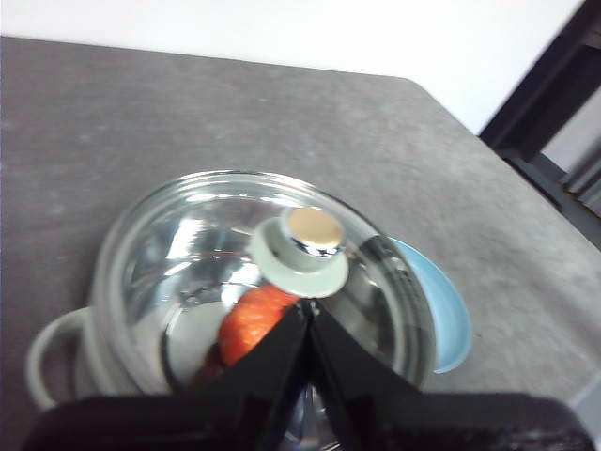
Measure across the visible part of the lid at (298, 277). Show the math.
Physical span ~ 24.3 cm
Endpoints: (95, 285), (412, 274)
Span in the image = sqrt((412 - 95)**2 + (285 - 274)**2) = 317 px
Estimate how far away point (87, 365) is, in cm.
24.8
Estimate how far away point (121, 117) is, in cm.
59.0
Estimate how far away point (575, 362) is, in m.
0.604
